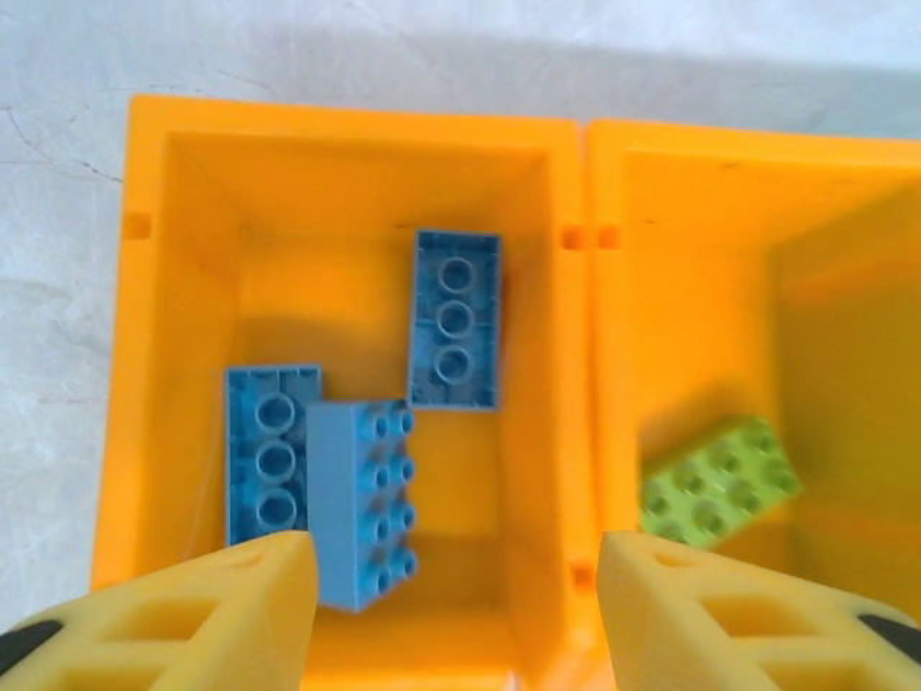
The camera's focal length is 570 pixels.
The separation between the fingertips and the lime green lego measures 15 centimetres.
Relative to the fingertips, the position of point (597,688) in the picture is lower.
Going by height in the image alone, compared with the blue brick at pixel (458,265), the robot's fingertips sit lower.
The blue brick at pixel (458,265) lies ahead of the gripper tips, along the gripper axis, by 12 centimetres.
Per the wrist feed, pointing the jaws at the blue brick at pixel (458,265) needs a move up.
